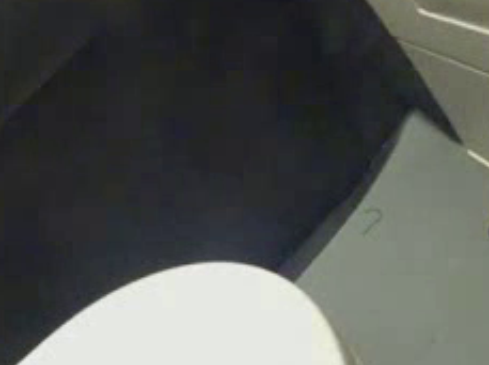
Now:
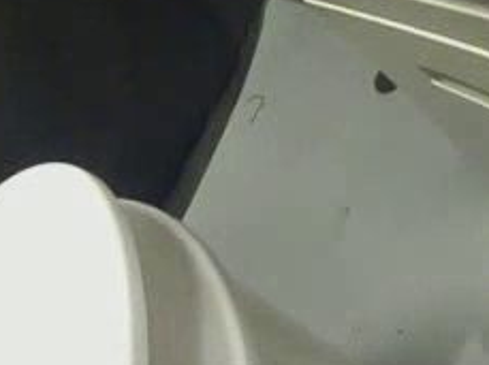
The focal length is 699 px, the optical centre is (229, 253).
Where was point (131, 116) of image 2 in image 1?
[258, 196]
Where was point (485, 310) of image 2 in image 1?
out of view
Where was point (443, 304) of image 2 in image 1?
out of view
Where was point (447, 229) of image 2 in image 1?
out of view
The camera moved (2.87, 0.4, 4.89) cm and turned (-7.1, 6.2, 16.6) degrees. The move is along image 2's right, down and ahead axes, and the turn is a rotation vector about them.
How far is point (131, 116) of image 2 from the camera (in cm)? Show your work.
Match in image 1: (258, 196)
Lens distortion: too large to triangulate
Depth by eye ≈ 109.3 cm
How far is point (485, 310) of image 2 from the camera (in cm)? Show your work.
Match in image 1: out of view, so can't triangulate
Depth by eye ≈ 53.0 cm
